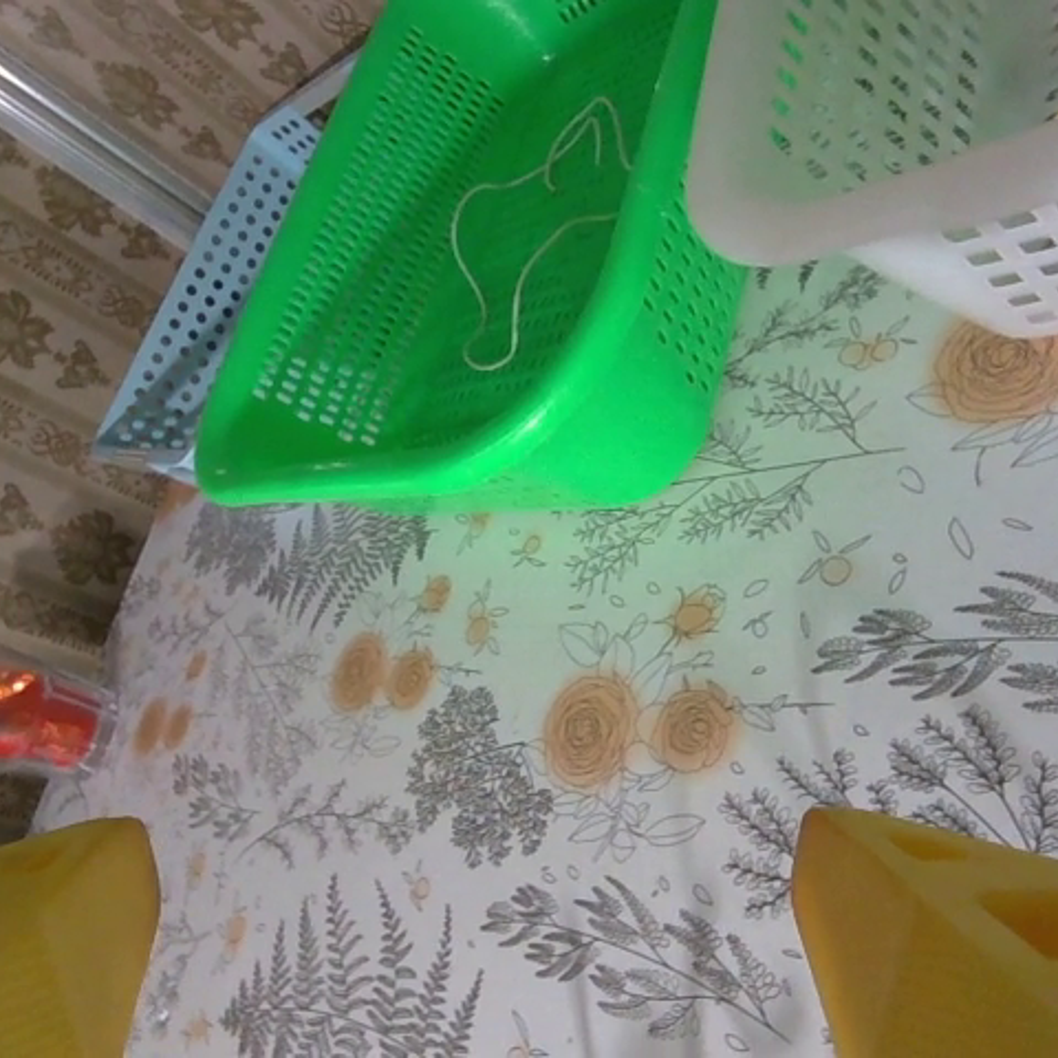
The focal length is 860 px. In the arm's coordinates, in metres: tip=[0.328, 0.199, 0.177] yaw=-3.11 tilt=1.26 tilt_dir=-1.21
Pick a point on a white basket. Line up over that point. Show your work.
White basket: at (1019, 210)
Where the gripper would land: (1010, 1024)
Error right in the image ≈ 0.078 m
Error up in the image ≈ 0.106 m
Image right, in the arm's axes = (cos(yaw), sin(yaw)) = (cos(-3.11), sin(-3.11)) = (-1.000, -0.032)
Image up, in the arm's axes = (-sin(yaw), cos(yaw)) = (0.032, -1.000)
Move = error right × image right + error up × image up = 0.078 × (-1.000, -0.032) + 0.106 × (0.032, -1.000) = (-0.075, -0.108) m
Target = tip + move = (0.328, 0.199) + (-0.075, -0.108) = (0.253, 0.091) m
Length of the move = √((-0.075)² + (-0.108)²) = 0.131 m
Already lined up (within 0.02 m)? 0.131 ≥ 0.02, so no
